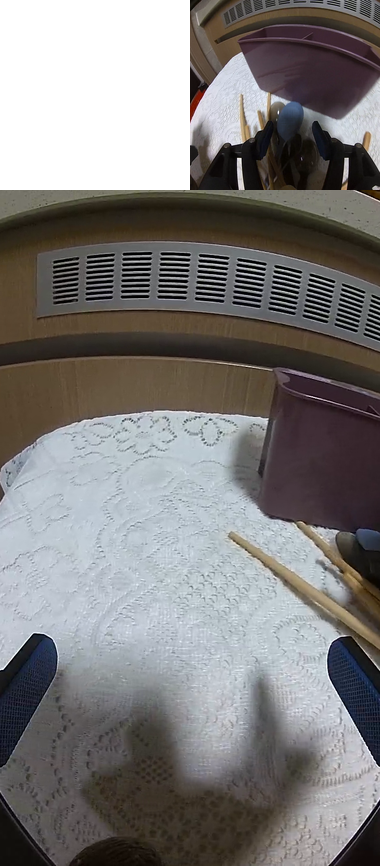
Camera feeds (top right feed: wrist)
Q1. What's the camera depth reading for point [277, 59]? Use inches. Use a full sentence.
A1. Along the camera's viewing axis, point [277, 59] is 3.7 in out.

Q2. Checking: how far is point [319, 24] from my camera right now? Use inches. Use a full sentence.
A2. Point [319, 24] appears at a camera distance of 6.2 in.

Q3. Give me the range from the camera to the purple caddy located at [307, 73]. Use inches. Use a full sentence.
A3. The picture puts the purple caddy located at [307, 73] at a depth of 3.5 in.

Q4. Is point [282, 171] farther from the camera than point [323, 145]?
A4. Yes

Q5. How far from the camera would you say point [276, 22] is? Use inches. Use a full sentence.
A5. From the lens, point [276, 22] is about 7.5 in away.

Q6. Point [299, 156] and point [226, 85]: which one is nearer to the camera? Use a full sentence.
A6. Comparing how far point [299, 156] and point [226, 85] are from the camera, the nearer is point [299, 156].

